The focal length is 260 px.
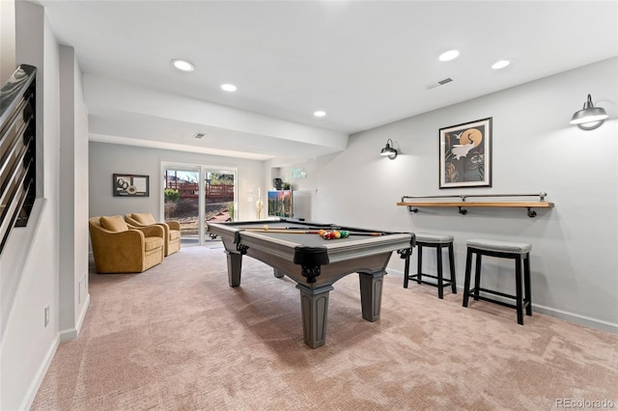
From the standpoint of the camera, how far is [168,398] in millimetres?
1494

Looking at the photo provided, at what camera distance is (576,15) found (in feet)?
5.88

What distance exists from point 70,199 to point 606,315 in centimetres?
481

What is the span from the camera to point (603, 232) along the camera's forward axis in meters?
2.36

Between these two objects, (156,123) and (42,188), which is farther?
(156,123)

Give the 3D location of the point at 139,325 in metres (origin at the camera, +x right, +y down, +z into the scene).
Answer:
(-1.56, 1.11, 2.37)

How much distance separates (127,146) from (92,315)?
452cm

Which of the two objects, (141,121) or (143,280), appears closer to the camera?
(141,121)

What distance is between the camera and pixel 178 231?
5898 millimetres

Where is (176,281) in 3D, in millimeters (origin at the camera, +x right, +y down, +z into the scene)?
(-1915, 1094, 3701)

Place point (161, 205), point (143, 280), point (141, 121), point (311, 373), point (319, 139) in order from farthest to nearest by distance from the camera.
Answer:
point (161, 205), point (319, 139), point (143, 280), point (141, 121), point (311, 373)

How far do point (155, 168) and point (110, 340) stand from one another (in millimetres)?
4968

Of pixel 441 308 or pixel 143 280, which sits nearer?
pixel 441 308

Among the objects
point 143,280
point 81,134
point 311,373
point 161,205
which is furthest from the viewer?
point 161,205

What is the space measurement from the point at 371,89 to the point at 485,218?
6.77 feet

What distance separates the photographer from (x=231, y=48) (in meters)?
2.19

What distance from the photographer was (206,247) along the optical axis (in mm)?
6398

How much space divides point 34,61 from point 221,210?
568 centimetres

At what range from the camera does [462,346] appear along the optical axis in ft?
6.75

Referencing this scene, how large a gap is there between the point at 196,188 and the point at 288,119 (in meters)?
3.97

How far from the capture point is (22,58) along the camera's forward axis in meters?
1.71

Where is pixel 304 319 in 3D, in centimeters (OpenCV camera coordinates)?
(-4, 93, 208)

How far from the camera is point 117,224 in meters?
4.33
